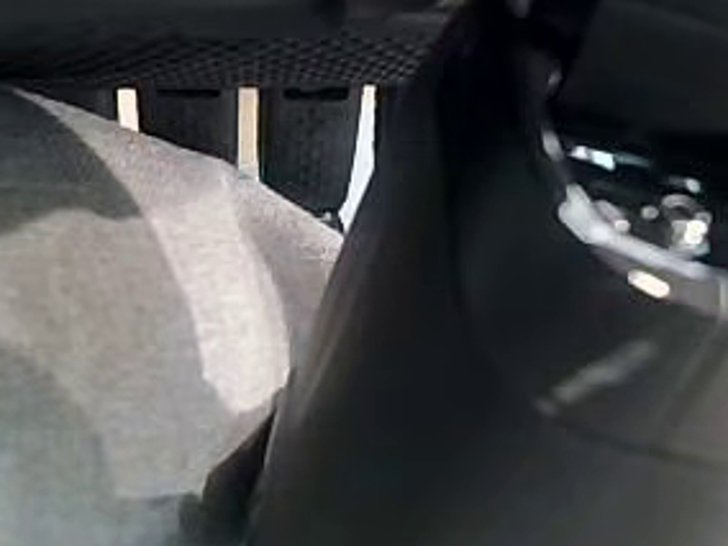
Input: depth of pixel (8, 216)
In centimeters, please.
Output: 8.6 centimeters
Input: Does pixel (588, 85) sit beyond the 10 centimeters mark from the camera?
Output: no
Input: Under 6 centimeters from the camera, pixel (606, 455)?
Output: no
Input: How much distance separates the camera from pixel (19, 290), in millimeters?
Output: 87 millimeters
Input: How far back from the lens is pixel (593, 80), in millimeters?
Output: 68 millimeters
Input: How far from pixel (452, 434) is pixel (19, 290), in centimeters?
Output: 5.1 centimeters
